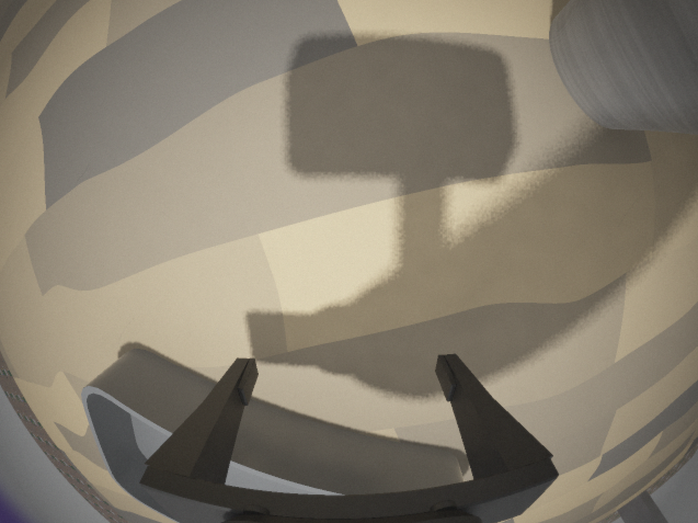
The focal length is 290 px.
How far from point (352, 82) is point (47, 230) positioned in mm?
181

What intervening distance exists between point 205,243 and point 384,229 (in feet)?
0.216

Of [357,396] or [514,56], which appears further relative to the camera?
[357,396]

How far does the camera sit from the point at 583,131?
0.269ft

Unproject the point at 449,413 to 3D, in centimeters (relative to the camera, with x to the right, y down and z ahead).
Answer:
(4.6, 6.9, 11.5)

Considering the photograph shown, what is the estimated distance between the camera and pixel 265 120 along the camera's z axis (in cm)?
8.8

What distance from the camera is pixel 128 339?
0.374 feet

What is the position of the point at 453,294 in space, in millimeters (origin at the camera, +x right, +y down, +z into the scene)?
(38, 12, 101)

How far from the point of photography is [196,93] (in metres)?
0.086

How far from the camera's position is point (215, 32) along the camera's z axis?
0.079 meters

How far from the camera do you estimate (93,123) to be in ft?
0.289

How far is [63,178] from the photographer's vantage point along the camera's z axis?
0.095 meters

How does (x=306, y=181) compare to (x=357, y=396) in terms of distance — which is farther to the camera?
(x=357, y=396)

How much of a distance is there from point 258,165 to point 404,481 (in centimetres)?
13.7

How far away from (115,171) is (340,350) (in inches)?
4.86

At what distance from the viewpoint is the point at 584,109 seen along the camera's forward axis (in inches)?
3.05
